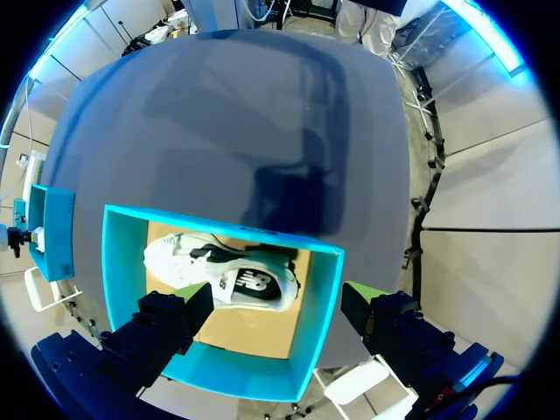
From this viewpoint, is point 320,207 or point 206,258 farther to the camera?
point 320,207

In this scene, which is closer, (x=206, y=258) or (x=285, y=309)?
(x=285, y=309)

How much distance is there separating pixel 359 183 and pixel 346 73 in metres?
0.328

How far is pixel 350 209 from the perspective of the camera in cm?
36.3

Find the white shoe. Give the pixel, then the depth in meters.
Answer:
[218, 272], 0.243 meters

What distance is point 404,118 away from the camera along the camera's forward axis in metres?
0.386

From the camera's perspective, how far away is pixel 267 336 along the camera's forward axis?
336 mm

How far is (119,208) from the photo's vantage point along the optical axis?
0.204 metres

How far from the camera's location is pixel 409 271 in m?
1.138

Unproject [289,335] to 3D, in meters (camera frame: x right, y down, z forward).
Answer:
(0.023, 0.262, 0.339)

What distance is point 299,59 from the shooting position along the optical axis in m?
0.378

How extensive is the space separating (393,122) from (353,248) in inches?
13.77

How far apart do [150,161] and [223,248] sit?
27.7cm

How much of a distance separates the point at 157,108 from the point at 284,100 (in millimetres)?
335

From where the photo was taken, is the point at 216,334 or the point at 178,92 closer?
the point at 216,334

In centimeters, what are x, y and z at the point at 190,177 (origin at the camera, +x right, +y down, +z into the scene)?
(-18.5, -7.8, 35.1)

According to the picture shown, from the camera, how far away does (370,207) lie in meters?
0.366

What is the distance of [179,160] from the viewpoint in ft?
1.154
